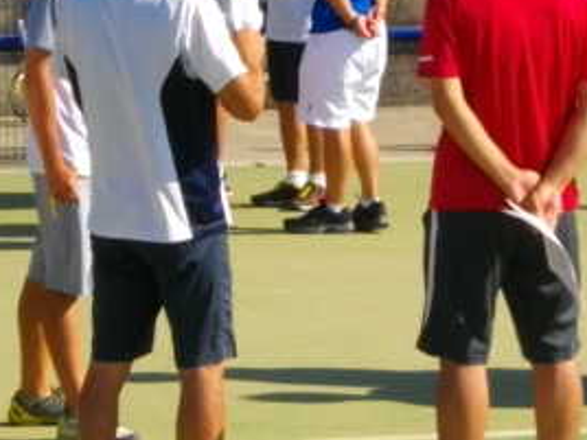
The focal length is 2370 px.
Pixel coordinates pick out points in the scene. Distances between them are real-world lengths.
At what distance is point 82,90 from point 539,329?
1.39m

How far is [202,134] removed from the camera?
20.7 feet

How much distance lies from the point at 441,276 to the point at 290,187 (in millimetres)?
5824

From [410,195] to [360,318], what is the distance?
3.05m

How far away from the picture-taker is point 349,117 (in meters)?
11.3

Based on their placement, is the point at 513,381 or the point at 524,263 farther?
the point at 513,381

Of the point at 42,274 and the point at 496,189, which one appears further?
the point at 42,274

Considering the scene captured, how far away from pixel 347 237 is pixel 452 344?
5064 mm

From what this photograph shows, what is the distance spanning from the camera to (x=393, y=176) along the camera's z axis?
520 inches

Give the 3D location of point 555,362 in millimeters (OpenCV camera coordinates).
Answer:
(707, 386, 6411)

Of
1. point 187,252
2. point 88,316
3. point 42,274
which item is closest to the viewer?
point 187,252

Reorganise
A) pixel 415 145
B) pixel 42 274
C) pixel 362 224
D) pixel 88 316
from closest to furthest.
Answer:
pixel 42 274 → pixel 88 316 → pixel 362 224 → pixel 415 145

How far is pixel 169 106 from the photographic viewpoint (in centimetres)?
623

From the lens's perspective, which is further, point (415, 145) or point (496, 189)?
point (415, 145)

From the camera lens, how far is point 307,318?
31.6 feet

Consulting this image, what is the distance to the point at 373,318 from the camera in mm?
9615

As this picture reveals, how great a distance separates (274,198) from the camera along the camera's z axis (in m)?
12.3

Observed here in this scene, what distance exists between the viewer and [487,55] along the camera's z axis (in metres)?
6.31

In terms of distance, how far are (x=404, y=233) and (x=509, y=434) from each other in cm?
386

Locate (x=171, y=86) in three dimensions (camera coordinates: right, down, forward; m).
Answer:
(-0.32, -0.35, 6.21)

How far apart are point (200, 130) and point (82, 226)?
1182mm

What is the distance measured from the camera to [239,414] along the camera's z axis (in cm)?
804

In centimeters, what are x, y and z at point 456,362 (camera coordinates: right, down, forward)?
(44, 38, 638)
